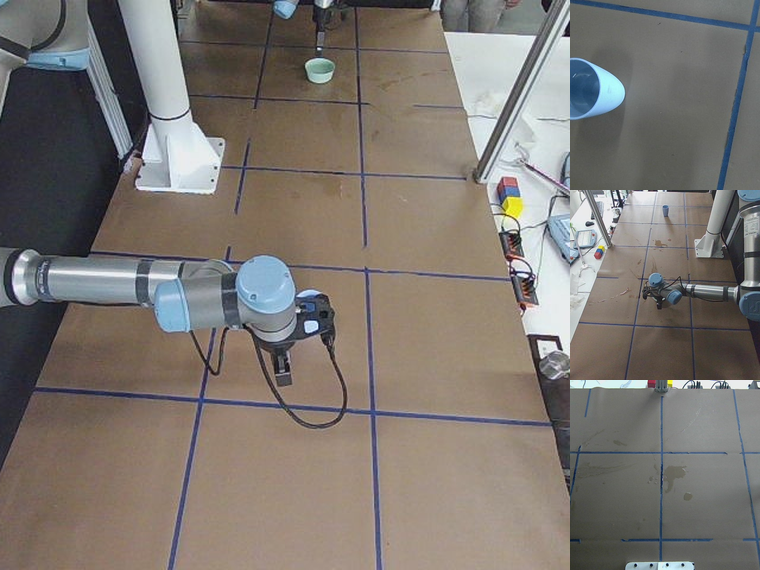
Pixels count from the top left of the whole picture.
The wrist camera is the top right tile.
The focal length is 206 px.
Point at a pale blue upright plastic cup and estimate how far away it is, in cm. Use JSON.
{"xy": [613, 91], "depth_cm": 30.1}
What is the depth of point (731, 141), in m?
0.337
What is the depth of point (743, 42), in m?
0.345
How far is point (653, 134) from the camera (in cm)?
35.2
